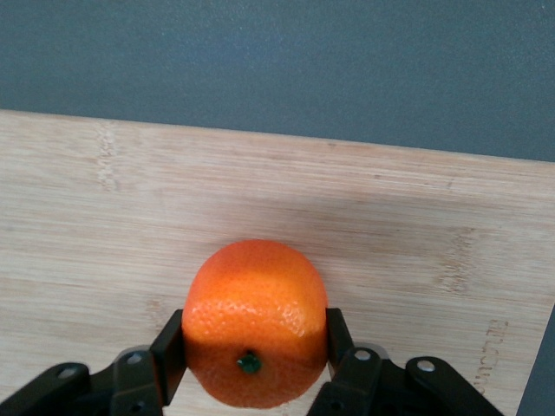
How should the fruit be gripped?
Gently, without squeezing it
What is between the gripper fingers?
An orange citrus fruit
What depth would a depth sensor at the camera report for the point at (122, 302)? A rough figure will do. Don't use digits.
Nineteen centimetres
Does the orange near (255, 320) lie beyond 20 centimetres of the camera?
No
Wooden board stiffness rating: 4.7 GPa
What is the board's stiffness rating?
The board's stiffness rating is 4.7 GPa.
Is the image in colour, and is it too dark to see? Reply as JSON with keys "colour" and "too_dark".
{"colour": true, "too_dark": false}
